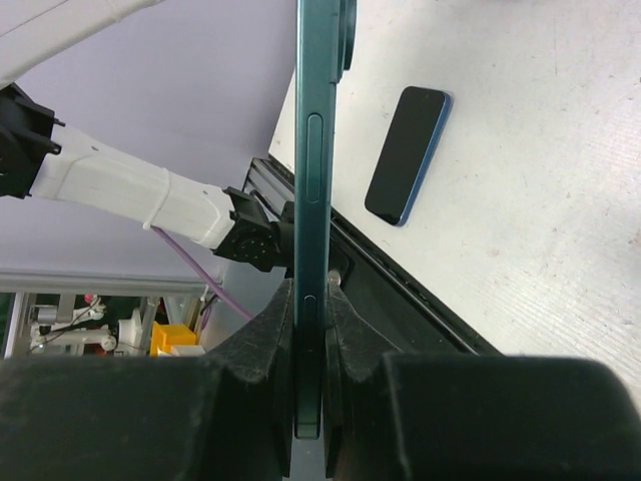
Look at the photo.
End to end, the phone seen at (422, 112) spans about 14 centimeters.
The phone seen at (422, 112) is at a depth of 41 centimeters.
